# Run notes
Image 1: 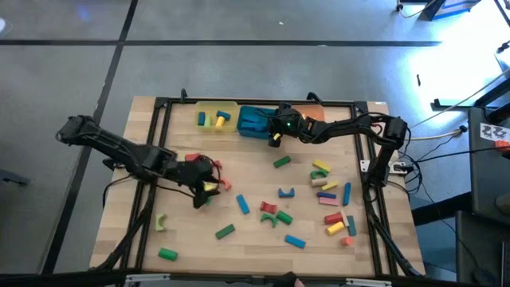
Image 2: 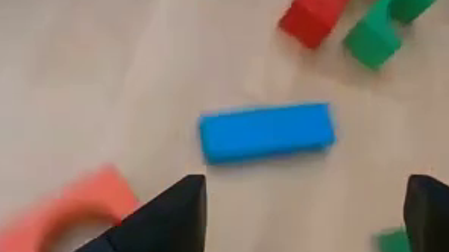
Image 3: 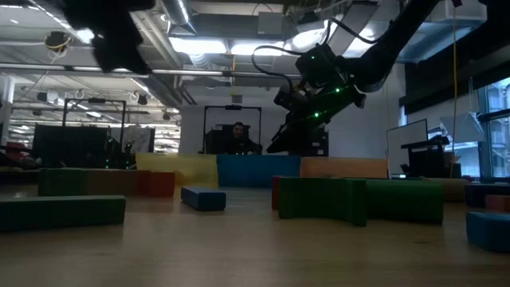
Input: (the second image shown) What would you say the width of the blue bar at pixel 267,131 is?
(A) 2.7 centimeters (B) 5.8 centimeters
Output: (A)
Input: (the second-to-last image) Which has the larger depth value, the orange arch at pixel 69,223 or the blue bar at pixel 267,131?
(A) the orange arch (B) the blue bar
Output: (B)
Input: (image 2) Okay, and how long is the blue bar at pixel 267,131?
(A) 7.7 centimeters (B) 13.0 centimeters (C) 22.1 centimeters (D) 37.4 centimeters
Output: (A)
